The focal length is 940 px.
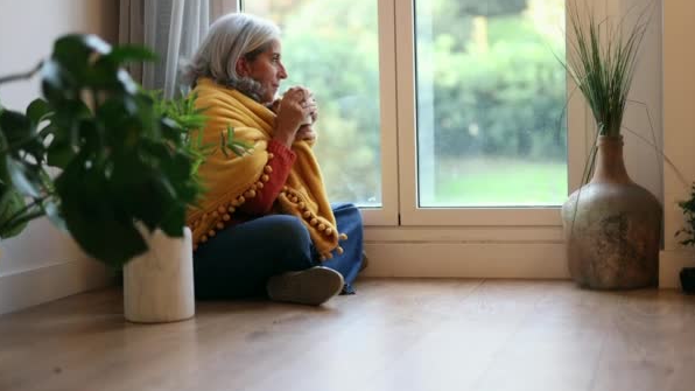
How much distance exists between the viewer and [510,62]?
2996 mm

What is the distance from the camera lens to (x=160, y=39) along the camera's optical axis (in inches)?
118

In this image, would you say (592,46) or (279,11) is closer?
(592,46)

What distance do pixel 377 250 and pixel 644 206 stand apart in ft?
2.88

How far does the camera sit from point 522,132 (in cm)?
301

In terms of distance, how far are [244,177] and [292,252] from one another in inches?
9.6

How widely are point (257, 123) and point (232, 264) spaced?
42 centimetres

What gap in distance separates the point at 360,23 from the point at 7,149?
2.22 metres

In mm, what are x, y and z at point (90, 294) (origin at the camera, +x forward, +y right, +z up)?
(2861, -779, -300)

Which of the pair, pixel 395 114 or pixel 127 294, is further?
pixel 395 114

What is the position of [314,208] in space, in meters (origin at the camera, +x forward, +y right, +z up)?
(2.78, -0.10, -0.04)

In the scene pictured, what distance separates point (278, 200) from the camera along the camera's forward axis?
274cm

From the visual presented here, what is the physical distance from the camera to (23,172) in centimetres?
105

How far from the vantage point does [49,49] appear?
9.02 ft

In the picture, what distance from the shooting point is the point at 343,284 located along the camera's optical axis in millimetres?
2490

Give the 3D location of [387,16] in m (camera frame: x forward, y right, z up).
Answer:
(3.05, 0.13, 0.58)

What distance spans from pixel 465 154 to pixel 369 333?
3.59 feet

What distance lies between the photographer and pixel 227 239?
2.62 metres

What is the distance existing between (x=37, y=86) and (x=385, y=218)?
1.15 m

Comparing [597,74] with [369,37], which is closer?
[597,74]

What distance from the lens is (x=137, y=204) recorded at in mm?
891
